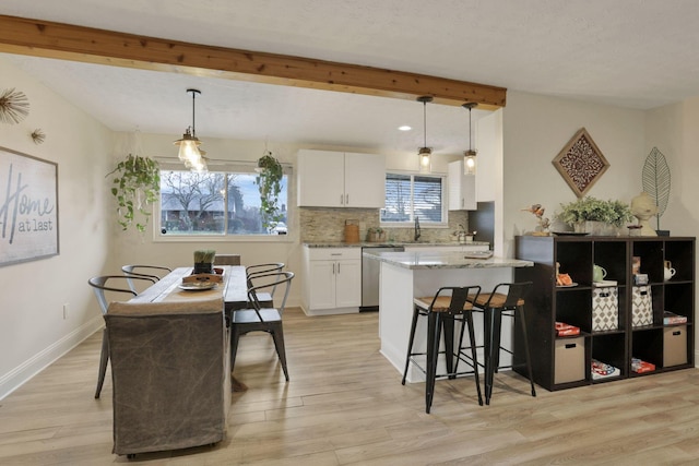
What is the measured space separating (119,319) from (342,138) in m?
3.56

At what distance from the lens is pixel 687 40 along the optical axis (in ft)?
7.27

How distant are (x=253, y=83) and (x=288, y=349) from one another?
2332 mm

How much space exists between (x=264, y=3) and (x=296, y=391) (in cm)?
239

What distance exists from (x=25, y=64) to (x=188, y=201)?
241 cm

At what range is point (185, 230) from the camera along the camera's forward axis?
4871 mm

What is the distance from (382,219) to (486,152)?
2.48 meters

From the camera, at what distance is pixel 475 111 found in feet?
12.0

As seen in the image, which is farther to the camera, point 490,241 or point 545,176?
point 490,241

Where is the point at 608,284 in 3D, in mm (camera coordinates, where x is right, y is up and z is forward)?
(1963, -388, 2826)

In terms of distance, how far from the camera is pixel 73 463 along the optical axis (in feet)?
6.00

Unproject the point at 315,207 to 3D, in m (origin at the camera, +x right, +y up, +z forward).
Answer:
(-0.48, 0.35, 5.23)

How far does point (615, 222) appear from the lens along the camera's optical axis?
295cm

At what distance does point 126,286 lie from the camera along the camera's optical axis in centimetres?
466

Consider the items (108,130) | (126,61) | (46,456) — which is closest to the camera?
(46,456)

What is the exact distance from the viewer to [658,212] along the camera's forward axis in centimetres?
322

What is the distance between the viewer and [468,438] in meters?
2.08

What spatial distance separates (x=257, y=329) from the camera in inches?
106

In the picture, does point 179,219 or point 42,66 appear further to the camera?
point 179,219

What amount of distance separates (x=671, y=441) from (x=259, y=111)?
3920 millimetres

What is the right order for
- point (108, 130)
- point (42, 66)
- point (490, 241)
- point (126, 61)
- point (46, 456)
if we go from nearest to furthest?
point (46, 456)
point (126, 61)
point (42, 66)
point (108, 130)
point (490, 241)

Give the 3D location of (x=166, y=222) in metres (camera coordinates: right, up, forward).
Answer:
(-2.36, 0.14, 4.81)

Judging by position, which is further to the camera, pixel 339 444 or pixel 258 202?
pixel 258 202
